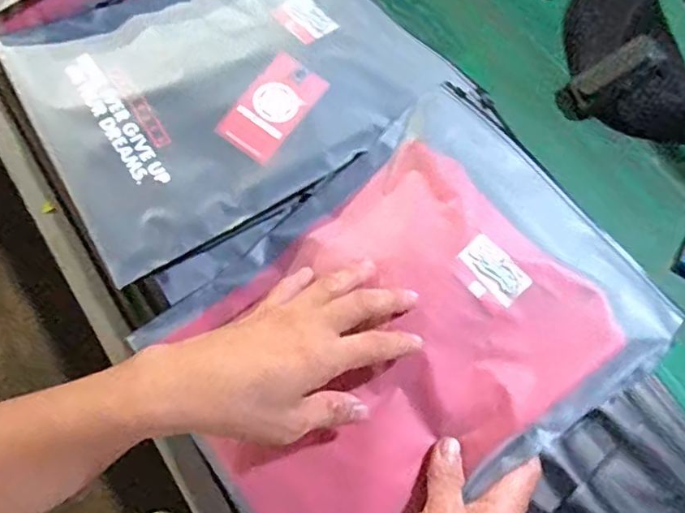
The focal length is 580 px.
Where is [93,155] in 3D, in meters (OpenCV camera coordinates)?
(-0.188, -0.077, 0.428)

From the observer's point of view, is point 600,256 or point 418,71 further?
point 418,71

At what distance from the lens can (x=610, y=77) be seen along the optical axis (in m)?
0.71

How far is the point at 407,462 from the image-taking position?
0.40 m

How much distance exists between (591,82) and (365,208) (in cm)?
42.1

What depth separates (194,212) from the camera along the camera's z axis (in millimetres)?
427

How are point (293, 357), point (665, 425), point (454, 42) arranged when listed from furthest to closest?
point (454, 42)
point (665, 425)
point (293, 357)

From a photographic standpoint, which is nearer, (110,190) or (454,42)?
(110,190)

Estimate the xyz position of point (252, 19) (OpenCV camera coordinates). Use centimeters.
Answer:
(-7.7, -20.1, 48.8)

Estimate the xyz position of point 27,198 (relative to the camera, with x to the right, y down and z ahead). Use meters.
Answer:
(-0.352, -0.065, 0.626)

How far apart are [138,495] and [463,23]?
1.01 m

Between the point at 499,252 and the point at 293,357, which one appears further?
the point at 499,252

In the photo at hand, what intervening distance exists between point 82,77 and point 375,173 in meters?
0.25

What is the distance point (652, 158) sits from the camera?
74.6 cm

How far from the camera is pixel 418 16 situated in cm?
76.7

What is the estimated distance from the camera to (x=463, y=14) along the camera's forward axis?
0.79 meters

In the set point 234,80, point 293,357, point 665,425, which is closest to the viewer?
point 293,357

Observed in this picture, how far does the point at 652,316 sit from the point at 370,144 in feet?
0.79

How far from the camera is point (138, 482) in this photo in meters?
1.11

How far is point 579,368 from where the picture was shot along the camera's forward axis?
0.41m

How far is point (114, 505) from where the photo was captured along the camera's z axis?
111.0cm

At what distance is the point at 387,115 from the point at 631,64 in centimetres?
39.1

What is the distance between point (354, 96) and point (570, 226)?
19.5 cm
